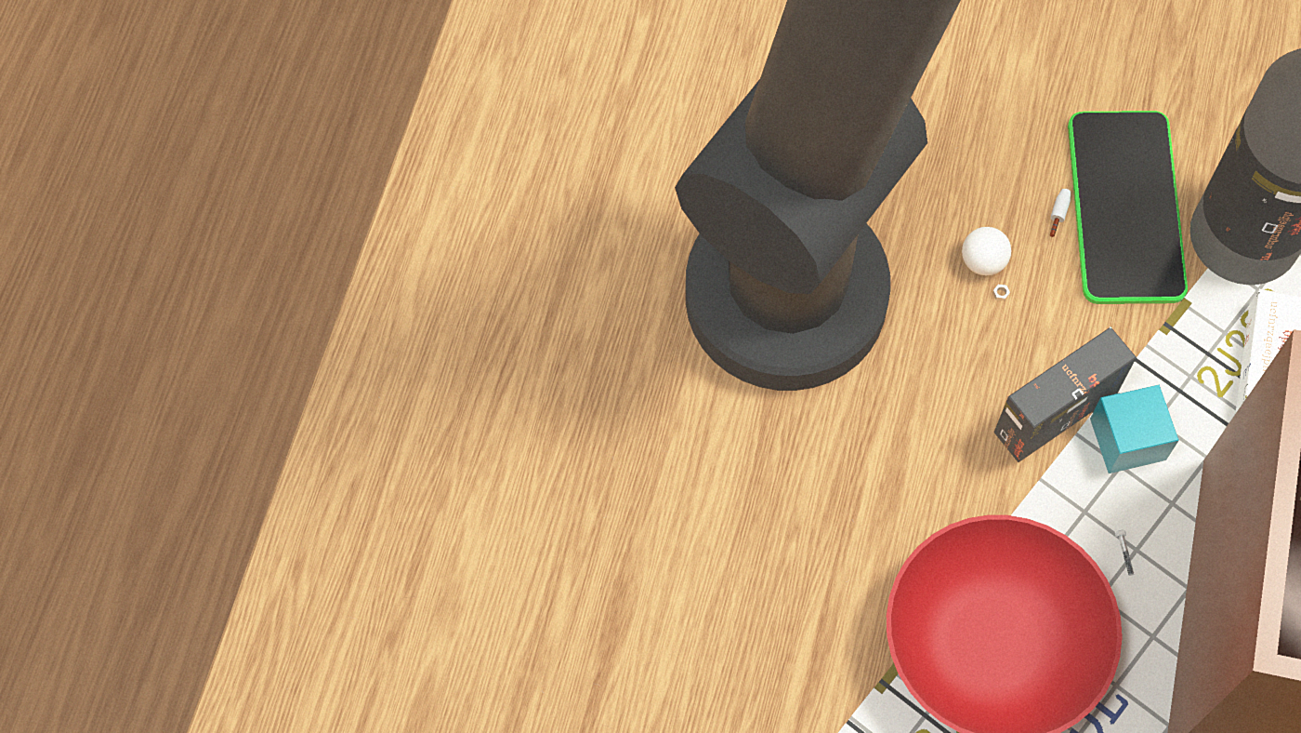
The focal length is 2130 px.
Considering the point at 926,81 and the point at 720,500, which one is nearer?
the point at 720,500

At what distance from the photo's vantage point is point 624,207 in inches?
58.13

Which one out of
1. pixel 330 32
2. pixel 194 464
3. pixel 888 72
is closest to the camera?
pixel 888 72

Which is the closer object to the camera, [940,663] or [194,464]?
[940,663]

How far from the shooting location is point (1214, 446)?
1372mm

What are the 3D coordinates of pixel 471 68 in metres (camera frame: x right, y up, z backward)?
(-0.127, 0.212, -1.519)

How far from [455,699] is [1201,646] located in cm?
46.1

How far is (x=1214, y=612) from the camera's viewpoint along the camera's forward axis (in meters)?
1.262

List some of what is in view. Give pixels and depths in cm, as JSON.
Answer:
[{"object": "plug", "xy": [1059, 209], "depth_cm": 146.2}, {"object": "bowl", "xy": [1004, 627], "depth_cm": 135.6}]

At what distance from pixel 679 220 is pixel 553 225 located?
0.087 m

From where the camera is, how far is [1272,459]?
1.183 metres

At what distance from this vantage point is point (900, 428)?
1.414 meters

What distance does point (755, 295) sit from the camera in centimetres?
136.6

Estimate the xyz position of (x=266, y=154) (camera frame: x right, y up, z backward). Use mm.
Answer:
(-458, 252, -2543)

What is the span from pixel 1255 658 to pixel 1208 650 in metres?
0.130

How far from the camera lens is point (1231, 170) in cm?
135.6

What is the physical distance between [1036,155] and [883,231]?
0.123 m

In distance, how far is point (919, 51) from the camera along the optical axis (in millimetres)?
1041
